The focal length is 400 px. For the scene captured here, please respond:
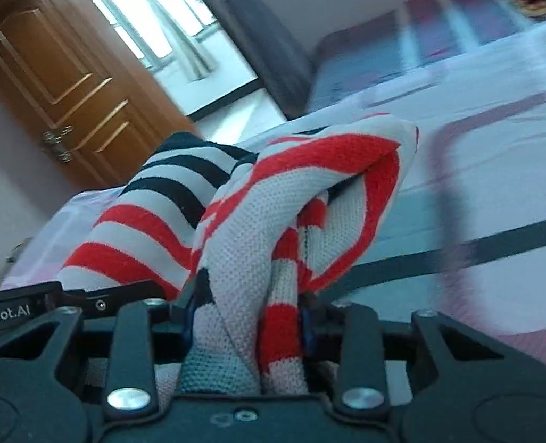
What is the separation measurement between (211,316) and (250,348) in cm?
1.3

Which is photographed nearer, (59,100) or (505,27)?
(505,27)

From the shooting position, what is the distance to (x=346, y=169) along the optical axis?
130 millimetres

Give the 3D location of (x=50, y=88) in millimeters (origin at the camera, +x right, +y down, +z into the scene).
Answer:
(-1180, -694, 1783)

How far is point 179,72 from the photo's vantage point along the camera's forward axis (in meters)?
3.643

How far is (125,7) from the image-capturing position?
3281 millimetres

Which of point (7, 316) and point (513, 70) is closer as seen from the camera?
point (7, 316)

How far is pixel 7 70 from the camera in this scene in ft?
5.200

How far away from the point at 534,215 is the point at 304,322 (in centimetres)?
21.5

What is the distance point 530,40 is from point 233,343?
46.9 centimetres

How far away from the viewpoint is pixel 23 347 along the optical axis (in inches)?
2.83

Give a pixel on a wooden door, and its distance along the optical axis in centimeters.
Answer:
[56, 82], 181.2 centimeters

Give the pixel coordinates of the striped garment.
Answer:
[284,225]

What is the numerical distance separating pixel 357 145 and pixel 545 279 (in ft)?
0.536

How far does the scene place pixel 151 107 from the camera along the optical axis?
7.666ft

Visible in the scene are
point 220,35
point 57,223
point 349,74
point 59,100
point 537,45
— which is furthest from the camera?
point 220,35

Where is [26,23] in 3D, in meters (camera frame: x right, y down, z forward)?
(-1.346, -1.068, 1.664)

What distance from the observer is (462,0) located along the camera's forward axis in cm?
121.5

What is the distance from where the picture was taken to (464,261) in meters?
0.246
